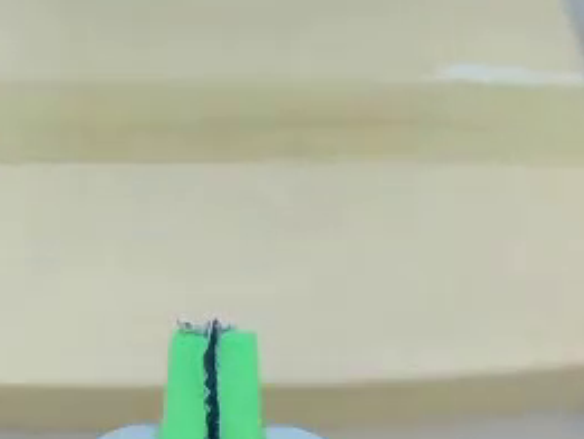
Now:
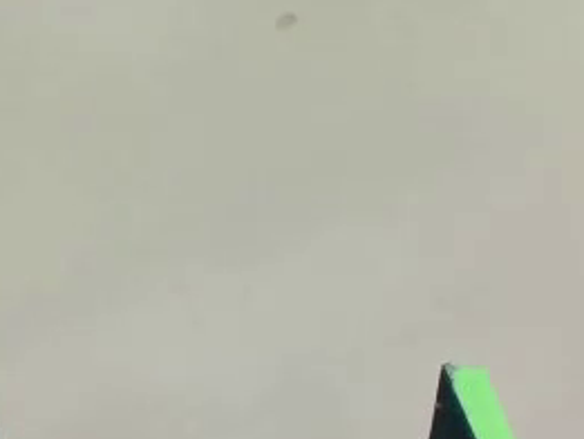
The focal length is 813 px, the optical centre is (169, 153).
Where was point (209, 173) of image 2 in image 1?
hidden
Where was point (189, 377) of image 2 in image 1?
out of view
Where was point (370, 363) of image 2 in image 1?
out of view
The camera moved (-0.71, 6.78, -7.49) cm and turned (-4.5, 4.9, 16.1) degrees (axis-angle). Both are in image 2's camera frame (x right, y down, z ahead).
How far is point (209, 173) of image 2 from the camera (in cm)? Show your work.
In image 1: hidden, so can't triangulate
Estimated depth ≈ 51.5 cm
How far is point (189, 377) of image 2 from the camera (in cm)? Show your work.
In image 1: out of view, so can't triangulate
Estimated depth ≈ 46.1 cm
